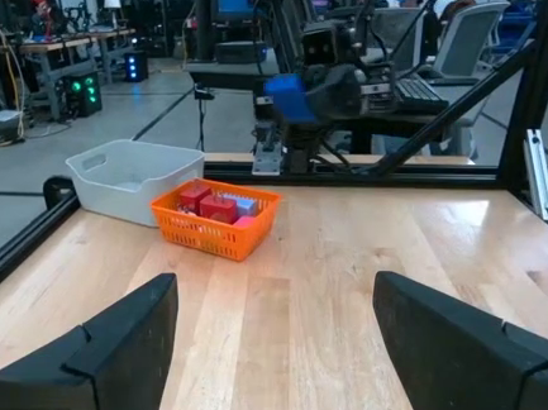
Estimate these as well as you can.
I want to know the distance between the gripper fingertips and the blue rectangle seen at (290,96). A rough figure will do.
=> 420 millimeters away.
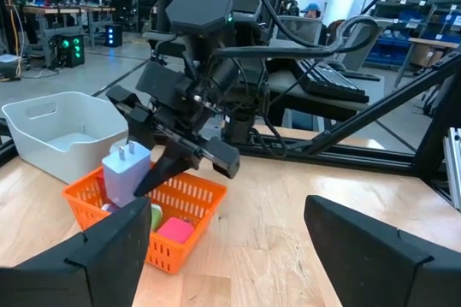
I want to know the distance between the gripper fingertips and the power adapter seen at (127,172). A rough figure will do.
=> 184 millimeters away.
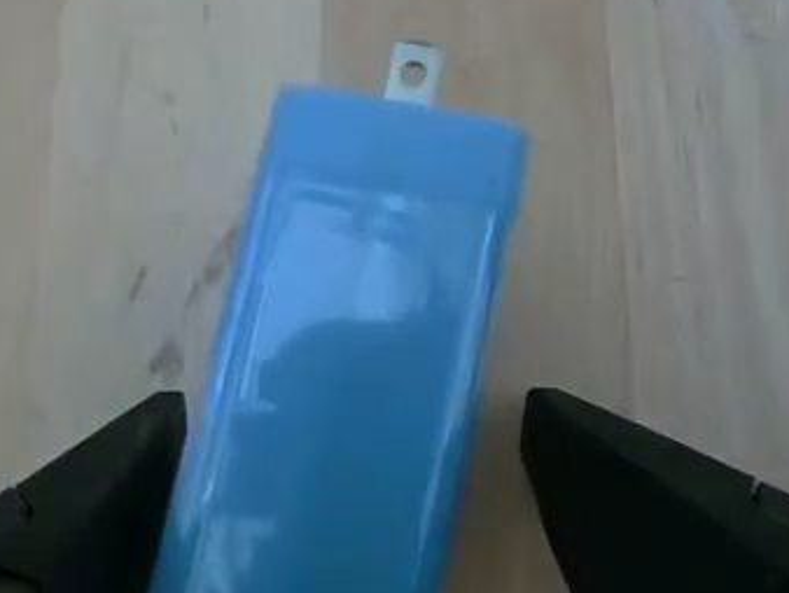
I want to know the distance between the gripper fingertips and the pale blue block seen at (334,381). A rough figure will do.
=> 30 millimeters away.
